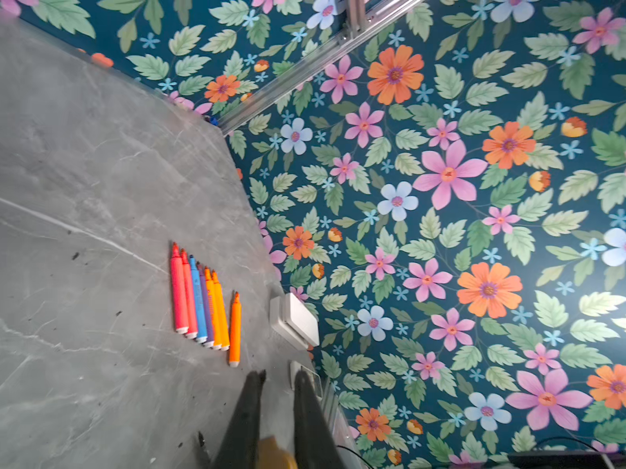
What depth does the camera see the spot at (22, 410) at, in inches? About 6.7 in.
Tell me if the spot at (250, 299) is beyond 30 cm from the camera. Yep.
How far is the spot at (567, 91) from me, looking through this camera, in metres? About 0.580 m from the camera.
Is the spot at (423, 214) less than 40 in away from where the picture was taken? Yep.
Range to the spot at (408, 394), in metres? Approximately 0.709 m.
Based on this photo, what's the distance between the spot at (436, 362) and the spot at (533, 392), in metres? Around 0.190 m.
